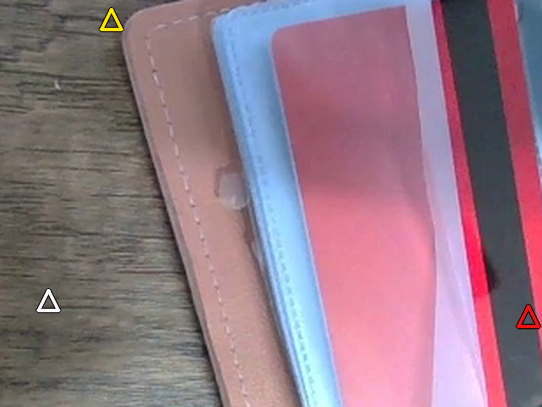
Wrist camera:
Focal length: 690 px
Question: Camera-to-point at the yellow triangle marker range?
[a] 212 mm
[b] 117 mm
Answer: [b] 117 mm

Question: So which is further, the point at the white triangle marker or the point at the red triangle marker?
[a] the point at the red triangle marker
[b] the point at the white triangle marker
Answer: [a] the point at the red triangle marker

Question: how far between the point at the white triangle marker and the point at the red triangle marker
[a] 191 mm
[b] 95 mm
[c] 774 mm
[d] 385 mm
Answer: [b] 95 mm

